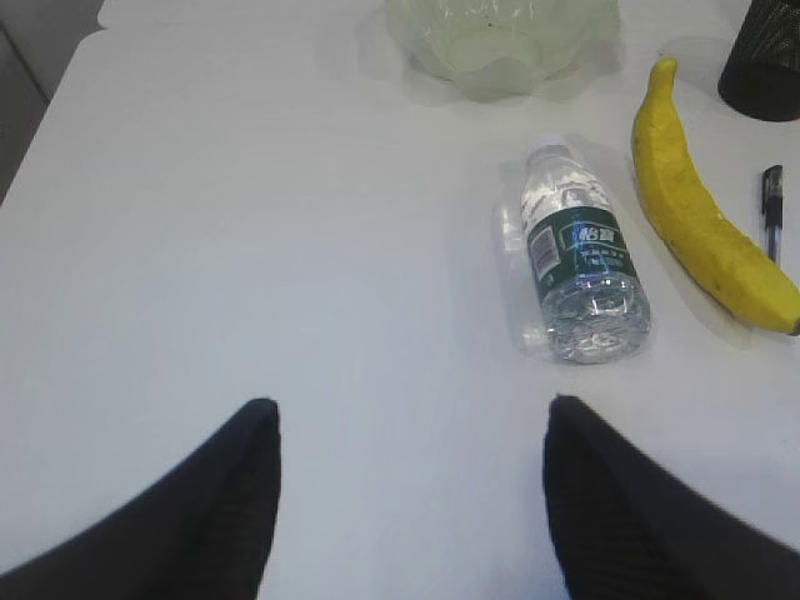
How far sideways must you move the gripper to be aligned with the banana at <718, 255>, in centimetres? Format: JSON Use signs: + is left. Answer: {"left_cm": -19.5}
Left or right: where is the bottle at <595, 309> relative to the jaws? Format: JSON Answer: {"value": "right"}
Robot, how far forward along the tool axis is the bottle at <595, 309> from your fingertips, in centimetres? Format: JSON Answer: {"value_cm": 21.6}
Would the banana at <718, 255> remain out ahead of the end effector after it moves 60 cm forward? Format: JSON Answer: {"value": false}
